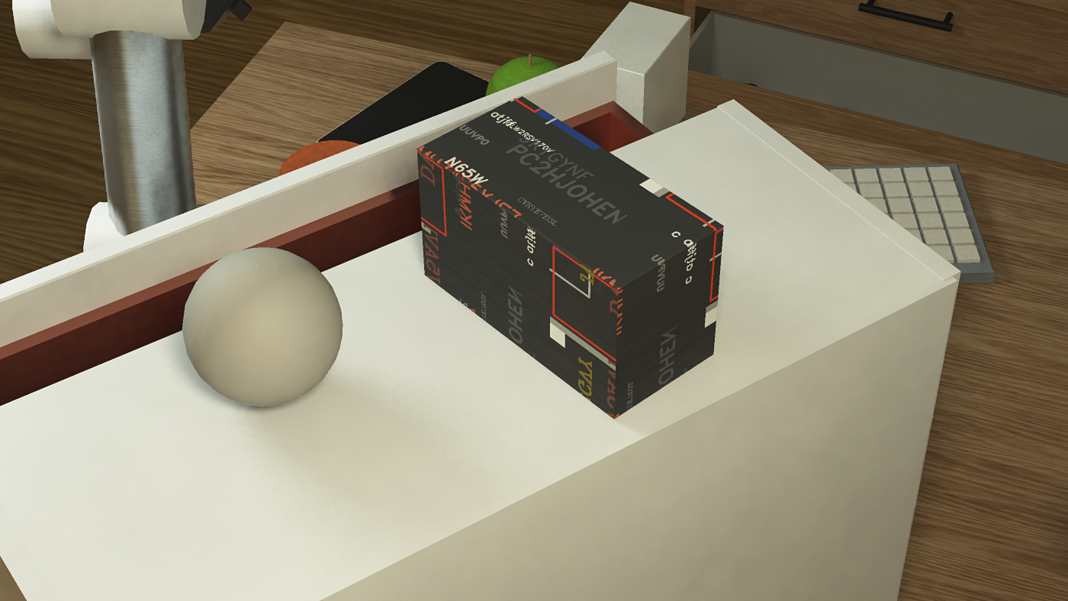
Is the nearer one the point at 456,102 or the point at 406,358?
the point at 406,358

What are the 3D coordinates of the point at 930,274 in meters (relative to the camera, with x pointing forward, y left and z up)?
(0.840, -0.183, 0.012)

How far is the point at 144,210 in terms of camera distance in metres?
1.029

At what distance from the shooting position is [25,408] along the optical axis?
2.553ft

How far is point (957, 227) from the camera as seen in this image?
1348mm

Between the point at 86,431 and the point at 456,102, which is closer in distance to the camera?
the point at 86,431

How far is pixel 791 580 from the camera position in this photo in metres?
0.907

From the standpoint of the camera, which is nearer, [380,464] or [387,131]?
[380,464]

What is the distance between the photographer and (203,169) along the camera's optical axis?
143.4cm

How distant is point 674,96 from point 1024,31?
103.6 centimetres

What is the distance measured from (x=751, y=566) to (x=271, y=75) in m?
0.798

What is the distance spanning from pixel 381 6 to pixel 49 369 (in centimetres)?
200.3

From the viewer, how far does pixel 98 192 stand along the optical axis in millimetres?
2473

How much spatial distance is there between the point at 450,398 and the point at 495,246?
0.223 feet

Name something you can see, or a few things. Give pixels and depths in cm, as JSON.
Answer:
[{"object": "box", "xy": [570, 253], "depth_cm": 73.8}]

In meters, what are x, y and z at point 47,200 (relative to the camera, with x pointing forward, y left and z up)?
(2.461, 0.657, 0.136)

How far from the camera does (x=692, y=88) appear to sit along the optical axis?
2.422 meters

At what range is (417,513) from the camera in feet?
2.399
